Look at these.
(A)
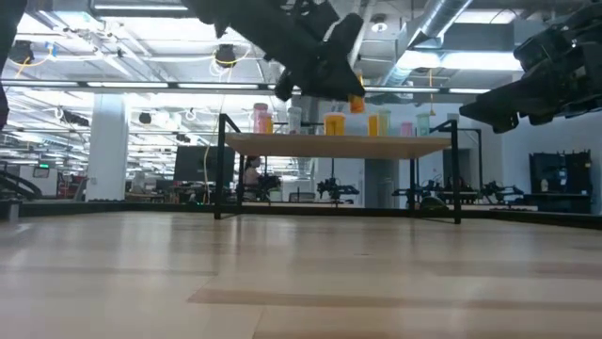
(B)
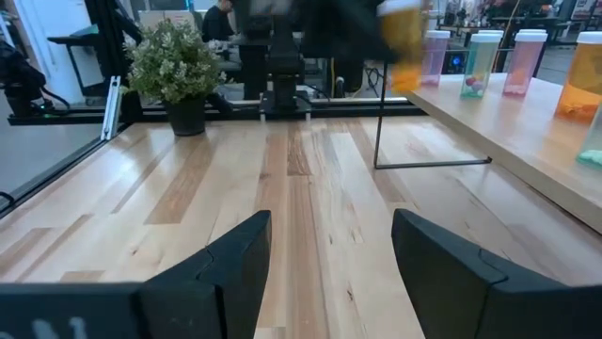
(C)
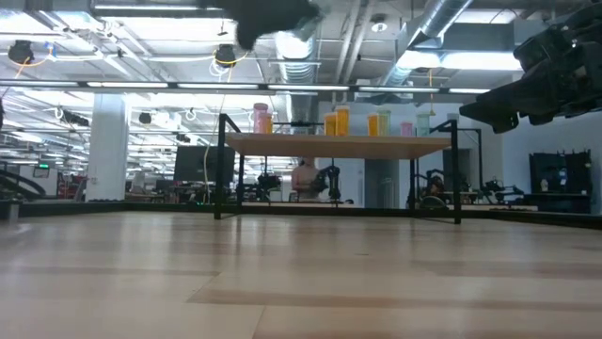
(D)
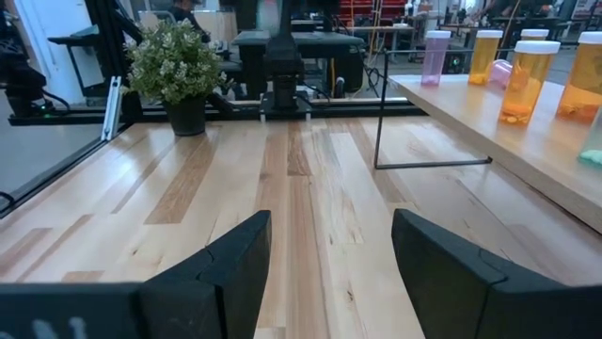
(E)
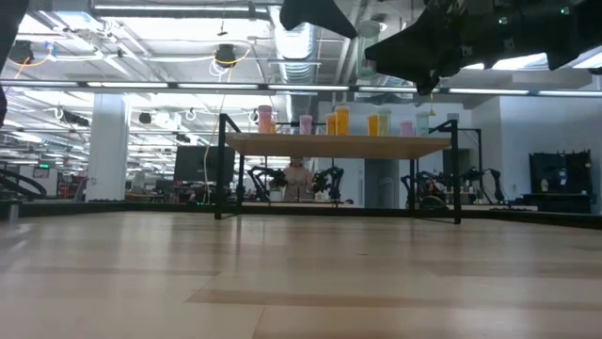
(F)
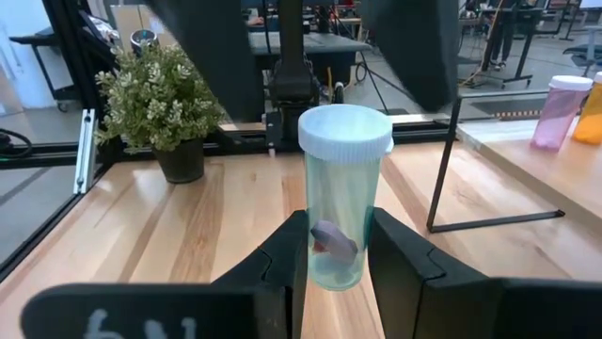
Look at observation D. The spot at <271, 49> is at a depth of 67cm.
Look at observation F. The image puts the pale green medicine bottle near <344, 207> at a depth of 9cm.
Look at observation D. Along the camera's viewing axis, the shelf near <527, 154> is 20cm out.
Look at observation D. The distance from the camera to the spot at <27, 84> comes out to 70cm.
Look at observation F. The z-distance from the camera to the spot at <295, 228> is 9cm.
